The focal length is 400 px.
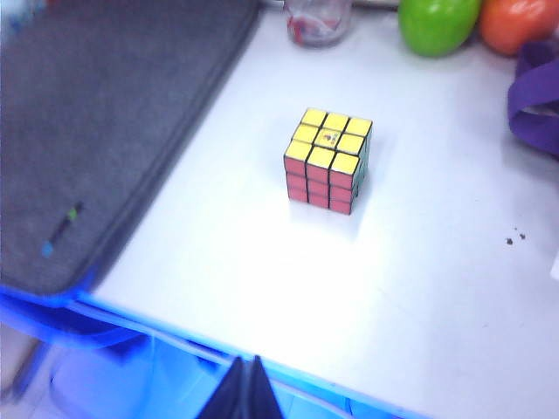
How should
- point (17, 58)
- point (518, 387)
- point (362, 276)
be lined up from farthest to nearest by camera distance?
1. point (17, 58)
2. point (362, 276)
3. point (518, 387)

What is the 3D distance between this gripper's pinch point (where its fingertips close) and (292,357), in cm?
19.0

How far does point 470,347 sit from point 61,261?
0.30 meters

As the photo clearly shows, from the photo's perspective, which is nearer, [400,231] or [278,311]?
[278,311]

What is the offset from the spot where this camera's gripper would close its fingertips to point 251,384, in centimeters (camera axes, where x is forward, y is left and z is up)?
(-1.0, -0.2, -0.1)

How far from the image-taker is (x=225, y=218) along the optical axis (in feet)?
1.13

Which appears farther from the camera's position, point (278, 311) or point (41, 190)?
point (41, 190)

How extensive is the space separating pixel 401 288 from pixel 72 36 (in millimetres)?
483

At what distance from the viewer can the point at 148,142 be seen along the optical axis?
376mm

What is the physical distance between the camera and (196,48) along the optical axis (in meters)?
0.45

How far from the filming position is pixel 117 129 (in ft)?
1.28

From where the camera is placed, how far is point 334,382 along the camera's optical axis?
0.26m

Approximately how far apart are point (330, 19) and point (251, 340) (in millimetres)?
336

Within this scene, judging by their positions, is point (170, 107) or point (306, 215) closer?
point (306, 215)

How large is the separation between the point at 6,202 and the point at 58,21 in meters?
0.29

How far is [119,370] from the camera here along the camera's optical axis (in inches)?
35.74

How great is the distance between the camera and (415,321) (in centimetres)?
28.1

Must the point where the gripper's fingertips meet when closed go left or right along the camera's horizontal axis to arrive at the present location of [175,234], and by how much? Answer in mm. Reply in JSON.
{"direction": "left", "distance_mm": 84}

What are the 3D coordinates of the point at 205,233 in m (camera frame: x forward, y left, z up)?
(0.337, 0.067, -0.022)

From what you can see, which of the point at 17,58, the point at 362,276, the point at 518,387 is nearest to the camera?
the point at 518,387

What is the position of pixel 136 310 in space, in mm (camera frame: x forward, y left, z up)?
(304, 112, -78)

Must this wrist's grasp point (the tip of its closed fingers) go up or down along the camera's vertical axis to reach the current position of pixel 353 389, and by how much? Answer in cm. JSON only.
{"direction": "down", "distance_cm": 8.1}

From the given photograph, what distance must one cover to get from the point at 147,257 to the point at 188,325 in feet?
0.23

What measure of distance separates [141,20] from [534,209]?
47.7 cm

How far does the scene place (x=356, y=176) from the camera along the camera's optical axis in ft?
1.01

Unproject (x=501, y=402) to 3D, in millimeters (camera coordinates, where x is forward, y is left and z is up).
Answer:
(247, -135, -121)

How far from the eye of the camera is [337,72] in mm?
443
